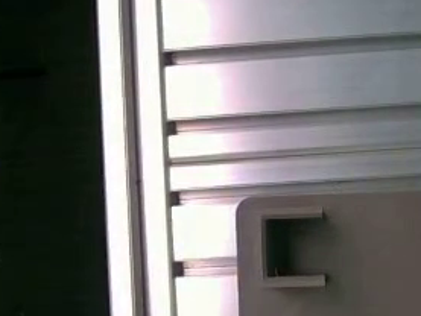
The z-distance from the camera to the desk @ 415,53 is 0.334 m.
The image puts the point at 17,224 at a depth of 1.281 m.
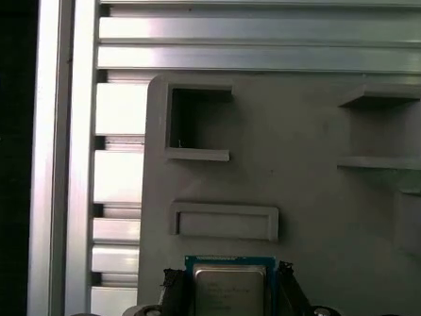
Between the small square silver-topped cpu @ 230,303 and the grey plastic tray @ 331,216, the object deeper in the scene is the grey plastic tray.
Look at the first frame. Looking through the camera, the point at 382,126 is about 0.332 m away.
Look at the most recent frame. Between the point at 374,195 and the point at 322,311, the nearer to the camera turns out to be the point at 322,311.
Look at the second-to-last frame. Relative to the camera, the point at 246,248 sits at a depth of 0.331 m.
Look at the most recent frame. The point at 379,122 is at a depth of 0.210 m.
